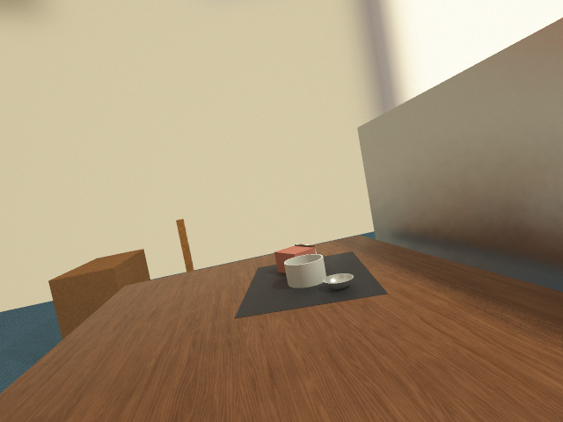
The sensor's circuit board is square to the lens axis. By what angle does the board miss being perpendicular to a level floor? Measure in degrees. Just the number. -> 4
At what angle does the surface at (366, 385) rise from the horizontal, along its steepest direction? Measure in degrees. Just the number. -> 0
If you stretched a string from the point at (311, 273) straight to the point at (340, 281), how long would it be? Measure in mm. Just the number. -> 88
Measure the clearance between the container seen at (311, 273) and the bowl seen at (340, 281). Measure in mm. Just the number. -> 31
